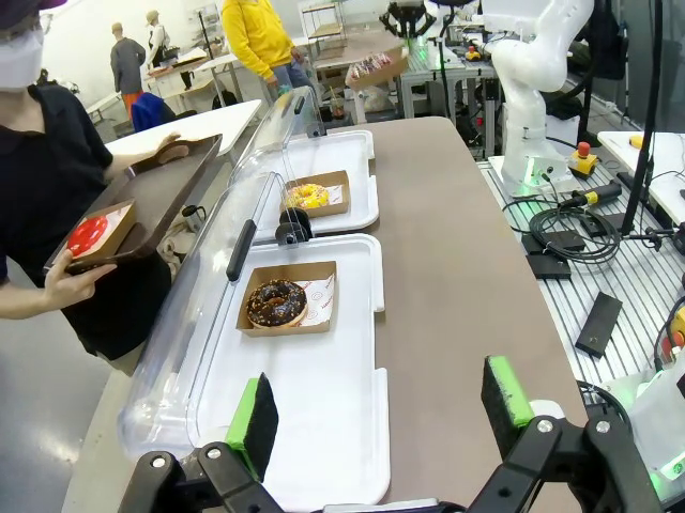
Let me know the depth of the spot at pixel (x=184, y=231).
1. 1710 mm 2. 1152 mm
1. 1710 mm
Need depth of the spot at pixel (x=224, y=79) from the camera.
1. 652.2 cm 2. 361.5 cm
2. 361.5 cm
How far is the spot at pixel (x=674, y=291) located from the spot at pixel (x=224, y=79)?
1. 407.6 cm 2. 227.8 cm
1. 407.6 cm
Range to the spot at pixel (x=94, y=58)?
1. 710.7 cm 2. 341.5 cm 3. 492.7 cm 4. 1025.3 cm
2. 341.5 cm
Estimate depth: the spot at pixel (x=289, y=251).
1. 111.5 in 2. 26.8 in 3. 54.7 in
2. 26.8 in
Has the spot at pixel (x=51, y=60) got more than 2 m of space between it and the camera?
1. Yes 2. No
1. Yes
